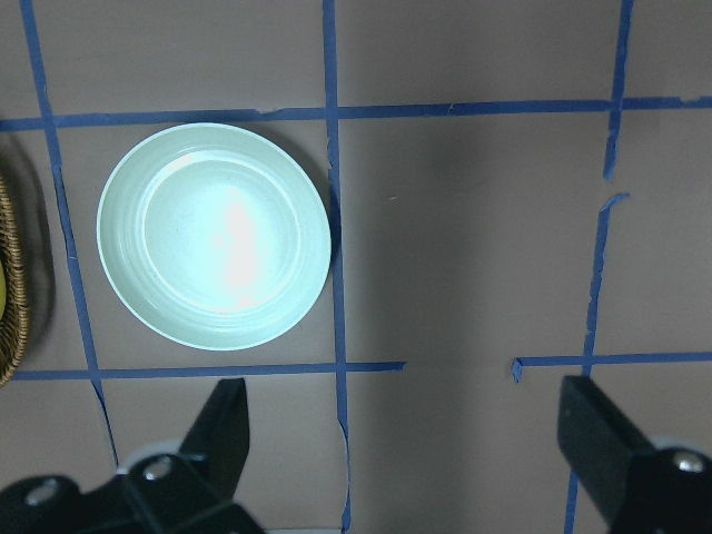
Operator: Find the distance between the point at column 352, row 387 and the camera.
Robot: approximately 0.513 m
Operator: Find the distance between the point at column 450, row 452 and the camera.
Robot: approximately 0.536 m
Operator: Find the distance between the point at column 30, row 437 and the camera.
Robot: approximately 0.526 m
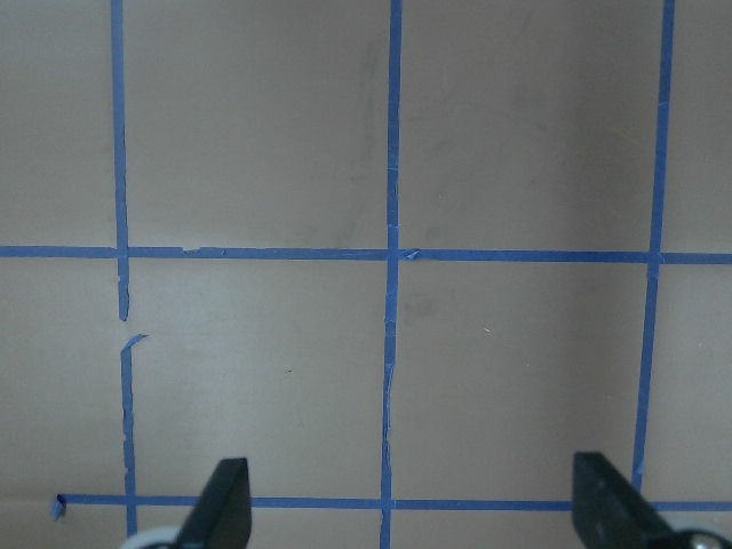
Operator: Find the distance between the point at column 345, row 224 and the camera.
Robot: approximately 0.478 m
Operator: Find the distance between the point at column 705, row 279 and the camera.
Robot: approximately 0.481 m
Operator: Find the distance between the point at column 275, row 203 and the camera.
Robot: approximately 0.476 m
